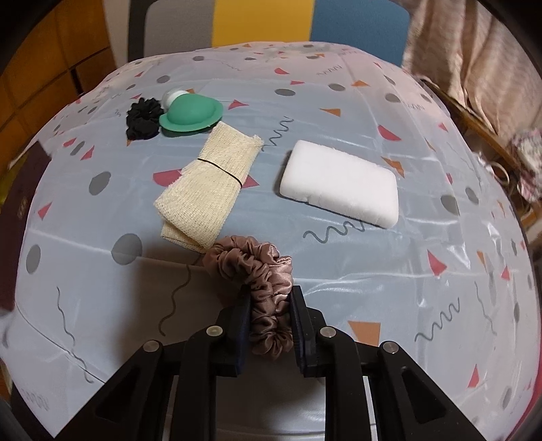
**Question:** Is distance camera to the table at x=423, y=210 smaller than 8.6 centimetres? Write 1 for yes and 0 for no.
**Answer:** 0

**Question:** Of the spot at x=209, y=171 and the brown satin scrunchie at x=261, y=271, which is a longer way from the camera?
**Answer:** spot at x=209, y=171

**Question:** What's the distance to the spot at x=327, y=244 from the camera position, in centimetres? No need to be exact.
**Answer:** 14

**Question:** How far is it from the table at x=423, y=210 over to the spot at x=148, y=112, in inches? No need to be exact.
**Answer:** 12

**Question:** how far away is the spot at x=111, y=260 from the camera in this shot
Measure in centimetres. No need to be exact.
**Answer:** 12

